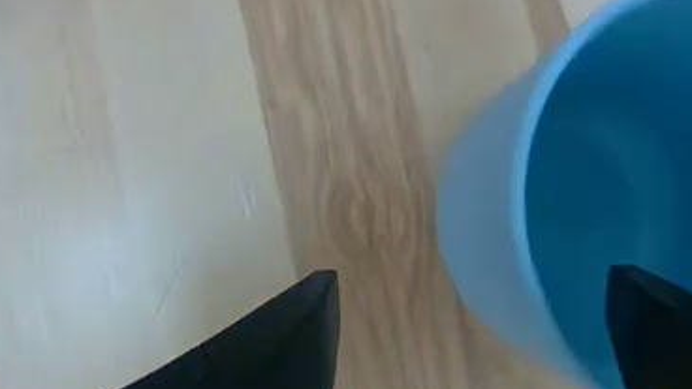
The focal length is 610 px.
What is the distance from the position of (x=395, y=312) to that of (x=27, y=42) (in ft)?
0.440

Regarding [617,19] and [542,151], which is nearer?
[617,19]

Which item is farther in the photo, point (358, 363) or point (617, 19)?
point (358, 363)

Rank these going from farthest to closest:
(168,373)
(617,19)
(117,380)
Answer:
(117,380)
(617,19)
(168,373)

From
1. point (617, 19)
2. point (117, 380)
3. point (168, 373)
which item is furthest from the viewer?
point (117, 380)

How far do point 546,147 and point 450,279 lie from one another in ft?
0.169

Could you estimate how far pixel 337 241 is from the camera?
0.188 m

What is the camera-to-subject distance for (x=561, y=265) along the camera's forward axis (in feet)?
0.616

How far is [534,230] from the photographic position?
188 millimetres

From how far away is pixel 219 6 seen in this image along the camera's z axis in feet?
0.622

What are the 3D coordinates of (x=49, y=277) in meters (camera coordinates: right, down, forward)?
(-0.083, 0.023, 0.183)

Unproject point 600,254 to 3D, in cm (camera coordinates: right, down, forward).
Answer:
(8.2, 1.9, 18.8)

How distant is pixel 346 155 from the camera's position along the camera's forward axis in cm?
18.9

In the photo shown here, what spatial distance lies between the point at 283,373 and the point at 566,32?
16.3 cm

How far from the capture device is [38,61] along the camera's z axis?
18.6cm

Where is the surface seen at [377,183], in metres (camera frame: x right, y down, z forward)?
(0.010, -0.004, 0.189)

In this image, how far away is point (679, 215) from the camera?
0.572 feet

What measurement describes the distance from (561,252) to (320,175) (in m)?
0.080

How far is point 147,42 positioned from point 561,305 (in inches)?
5.91

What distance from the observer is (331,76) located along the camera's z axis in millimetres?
190

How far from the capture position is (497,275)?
0.117 metres

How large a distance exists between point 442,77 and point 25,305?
139 mm

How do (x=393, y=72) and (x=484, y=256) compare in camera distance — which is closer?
(x=484, y=256)
